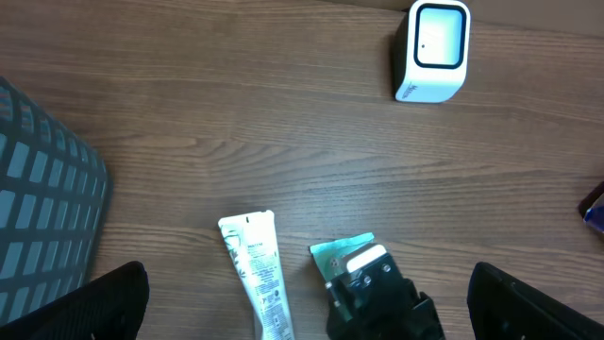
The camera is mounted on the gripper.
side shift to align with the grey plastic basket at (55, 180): left 0.218 m
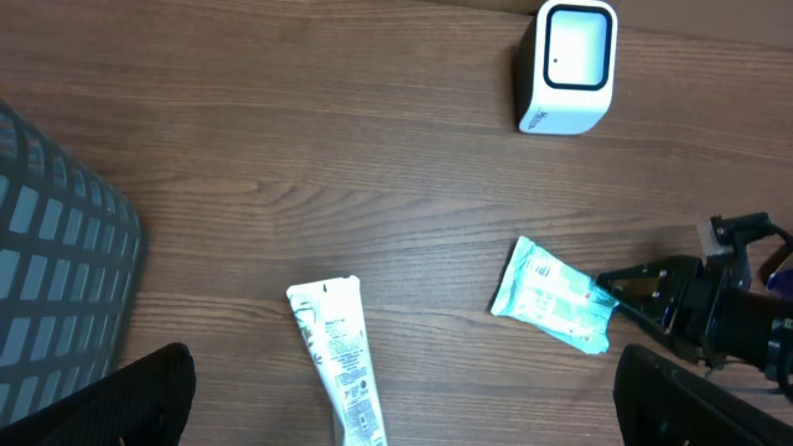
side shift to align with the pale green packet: right 0.161 m
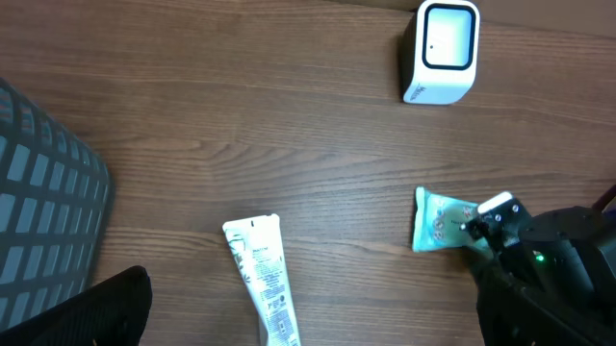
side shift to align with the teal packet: right 0.187 m
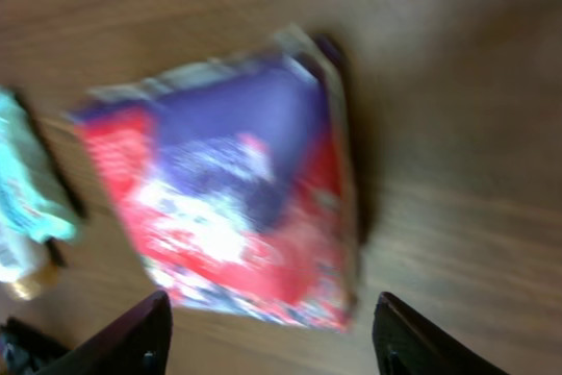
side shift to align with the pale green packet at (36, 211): left 0.186 m
